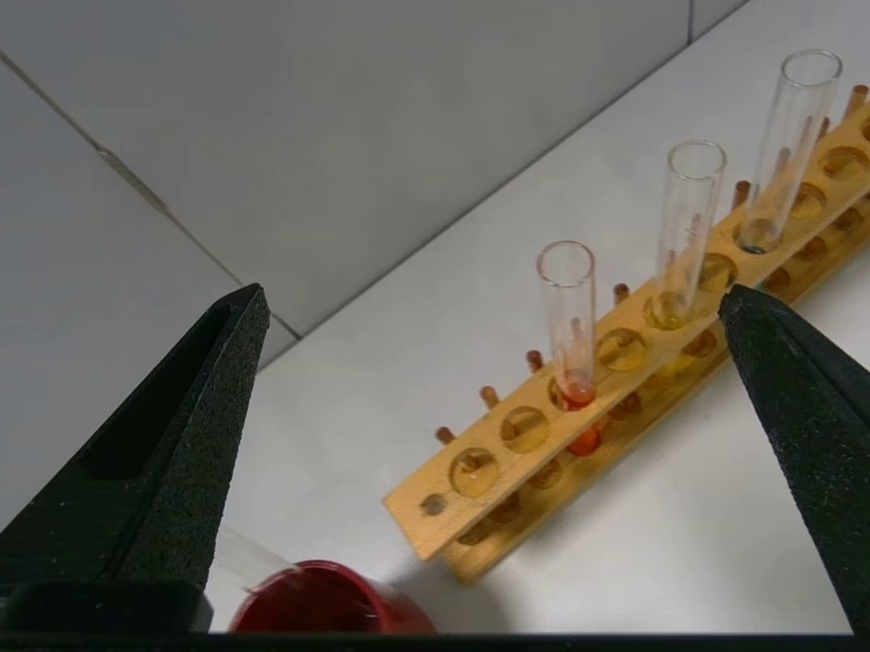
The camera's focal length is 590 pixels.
As seen in the frame, should the tube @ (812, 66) be carried up or down to reach the red cup?
down
Which way must the tube move to be centred horizontally in the photo, right or left?
left
If the robot picked up the tube, would it need to carry it left or right to reach the red cup?
left
The tube is the target. Does the red cup need to go farther from the camera or closer to it to reach it? Answer with one word.
closer
Looking at this image, is the tube narrow enough for a gripper whose fingers open to 40 mm?
yes
